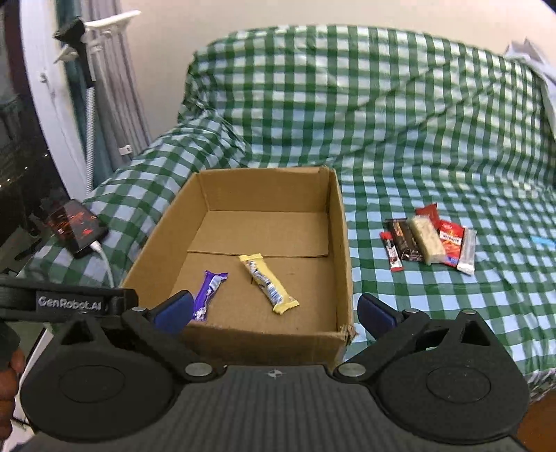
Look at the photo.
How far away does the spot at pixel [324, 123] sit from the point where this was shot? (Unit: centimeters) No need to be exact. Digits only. 68
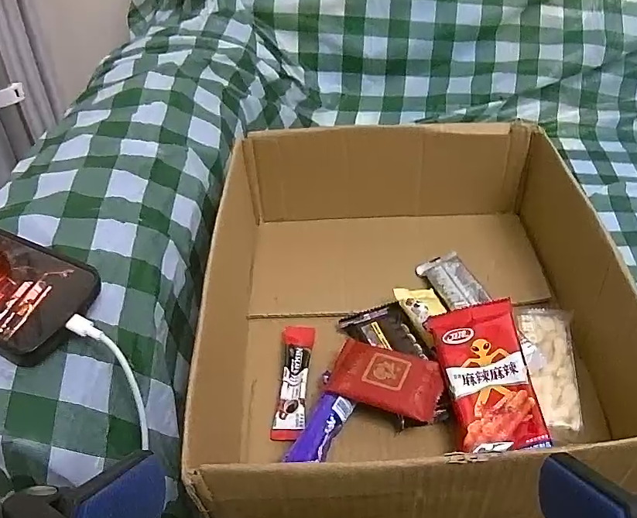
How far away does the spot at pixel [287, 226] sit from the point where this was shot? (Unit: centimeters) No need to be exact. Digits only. 56
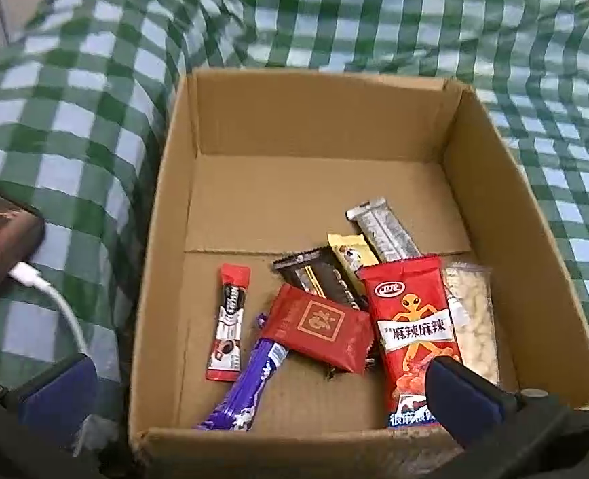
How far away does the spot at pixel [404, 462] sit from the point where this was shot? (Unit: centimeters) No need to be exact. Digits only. 26
